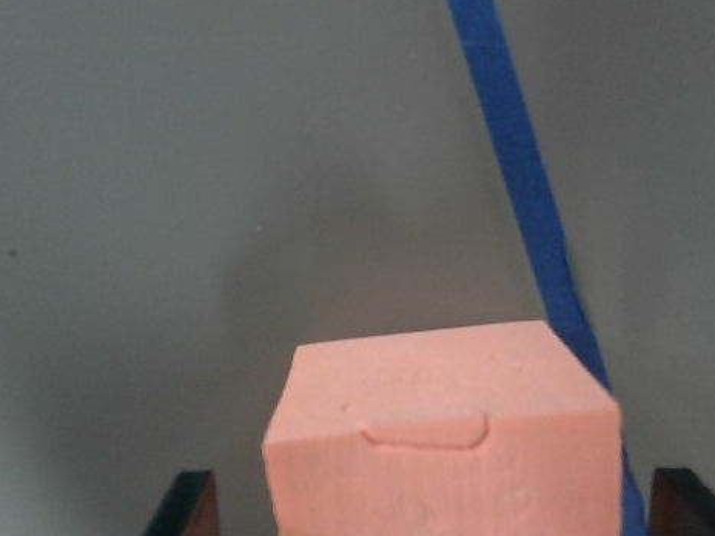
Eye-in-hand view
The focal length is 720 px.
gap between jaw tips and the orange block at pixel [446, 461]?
Approximately 1.6 inches
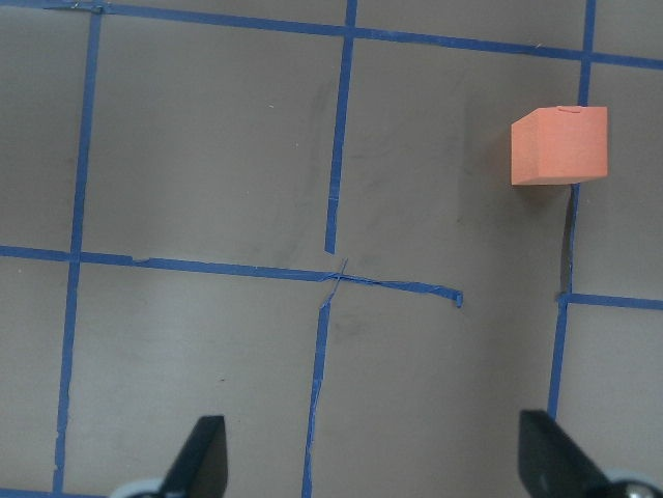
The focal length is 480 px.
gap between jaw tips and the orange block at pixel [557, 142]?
Approximately 13.6 inches
